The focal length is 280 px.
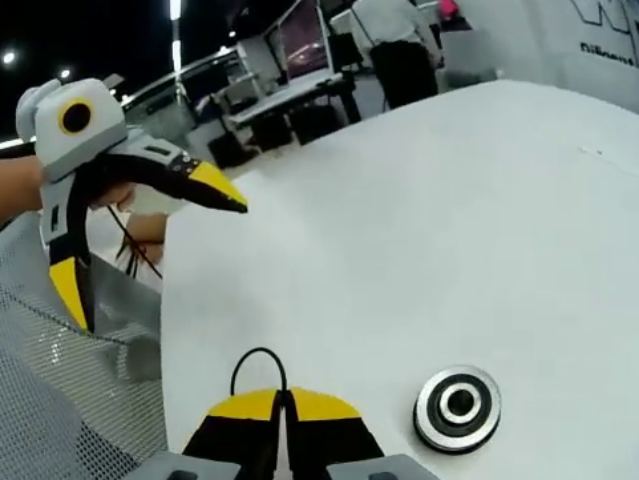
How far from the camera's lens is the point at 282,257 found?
26.2cm

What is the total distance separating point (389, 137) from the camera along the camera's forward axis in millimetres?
450

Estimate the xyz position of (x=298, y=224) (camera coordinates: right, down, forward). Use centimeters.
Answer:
(-2.3, -1.7, 30.2)

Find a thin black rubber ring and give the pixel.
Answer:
(257,350)

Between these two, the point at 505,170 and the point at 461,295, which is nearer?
the point at 461,295

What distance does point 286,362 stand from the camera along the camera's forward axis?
0.166 metres

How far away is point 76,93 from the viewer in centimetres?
12.0

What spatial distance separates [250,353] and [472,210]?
0.223m

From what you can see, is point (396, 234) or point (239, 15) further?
point (239, 15)

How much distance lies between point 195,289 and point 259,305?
88 mm

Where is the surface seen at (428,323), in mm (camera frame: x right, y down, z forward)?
(69, 51, 160)

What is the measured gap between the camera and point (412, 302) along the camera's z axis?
177 mm

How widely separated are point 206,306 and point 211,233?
0.468ft

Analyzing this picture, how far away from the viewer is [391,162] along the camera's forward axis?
36.1 cm

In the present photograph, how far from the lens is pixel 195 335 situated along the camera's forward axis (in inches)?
8.11

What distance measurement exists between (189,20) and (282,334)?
431.8cm

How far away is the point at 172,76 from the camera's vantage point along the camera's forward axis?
11.649 ft
